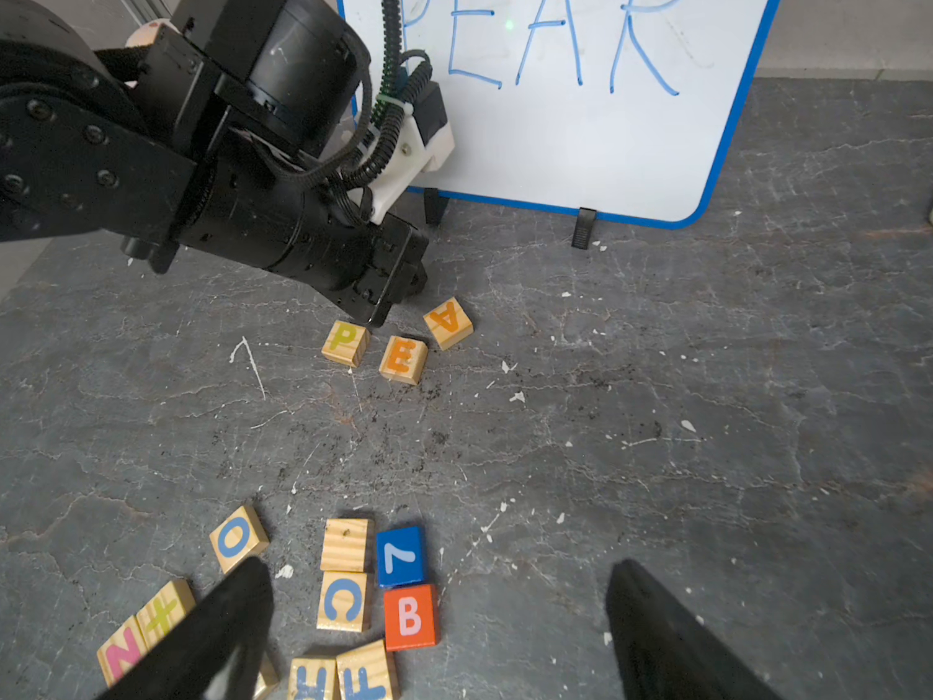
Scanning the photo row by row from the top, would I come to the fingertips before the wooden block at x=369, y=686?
Yes.
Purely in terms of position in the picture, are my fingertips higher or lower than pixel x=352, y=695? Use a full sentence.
In the picture, the fingertips appear higher than pixel x=352, y=695.
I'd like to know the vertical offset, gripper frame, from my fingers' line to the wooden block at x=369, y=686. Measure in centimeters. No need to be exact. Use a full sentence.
According to the wrist camera, the wooden block at x=369, y=686 sits relative to the claw's center line at 18cm down.
